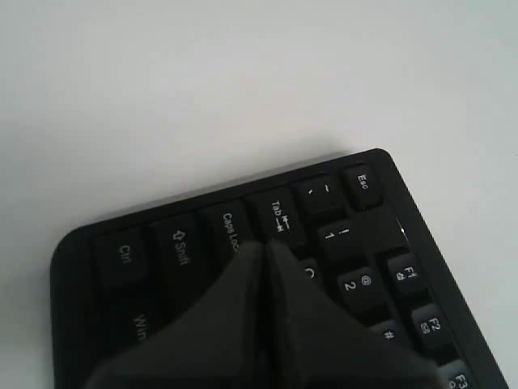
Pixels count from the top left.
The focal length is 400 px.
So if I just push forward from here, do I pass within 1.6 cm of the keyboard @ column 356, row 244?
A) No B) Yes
A) No
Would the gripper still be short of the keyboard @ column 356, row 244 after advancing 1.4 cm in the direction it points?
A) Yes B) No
A) Yes
